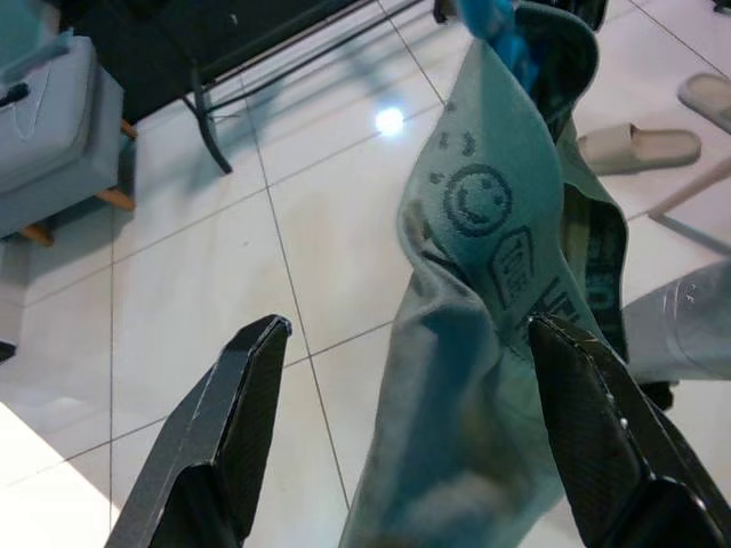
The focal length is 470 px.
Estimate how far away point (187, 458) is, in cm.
6.7
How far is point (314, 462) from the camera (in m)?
0.943
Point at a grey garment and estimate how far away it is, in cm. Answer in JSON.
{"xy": [679, 324], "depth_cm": 39.3}
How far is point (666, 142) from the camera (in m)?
1.014
